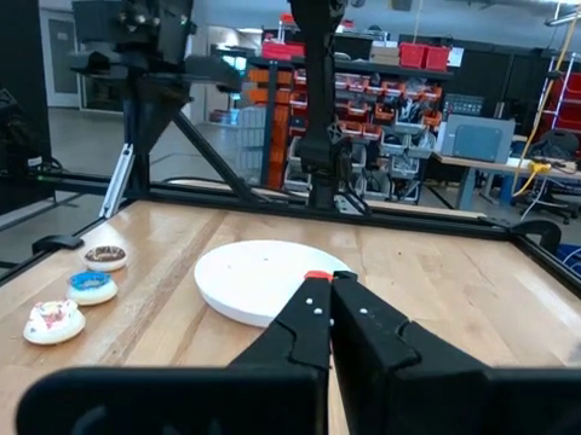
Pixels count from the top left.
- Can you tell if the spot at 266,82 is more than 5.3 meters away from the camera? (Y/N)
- N
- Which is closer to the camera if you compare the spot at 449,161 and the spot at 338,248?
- the spot at 338,248
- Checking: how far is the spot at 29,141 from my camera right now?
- 0.78 meters
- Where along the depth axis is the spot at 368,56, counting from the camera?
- 2.30 meters
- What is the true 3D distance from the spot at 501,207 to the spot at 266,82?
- 2.25 meters
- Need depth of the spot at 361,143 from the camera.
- 2.30 meters
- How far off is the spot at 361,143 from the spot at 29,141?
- 1.81 meters
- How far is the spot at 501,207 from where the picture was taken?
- 3.34 meters
